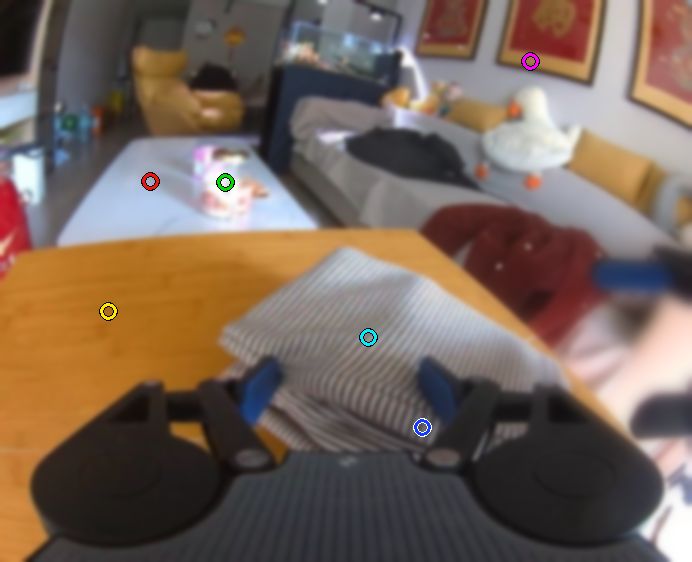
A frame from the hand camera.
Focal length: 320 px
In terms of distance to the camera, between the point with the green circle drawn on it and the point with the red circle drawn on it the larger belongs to the point with the red circle drawn on it.
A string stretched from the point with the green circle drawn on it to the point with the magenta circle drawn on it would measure 1.821 meters.
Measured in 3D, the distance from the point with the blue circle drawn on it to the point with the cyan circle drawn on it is 0.051 meters.
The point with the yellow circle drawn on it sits 0.226 meters from the camera.
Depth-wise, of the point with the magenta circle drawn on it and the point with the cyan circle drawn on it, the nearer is the point with the cyan circle drawn on it.
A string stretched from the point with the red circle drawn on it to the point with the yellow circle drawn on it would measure 0.751 meters.
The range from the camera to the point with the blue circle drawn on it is 0.121 meters.
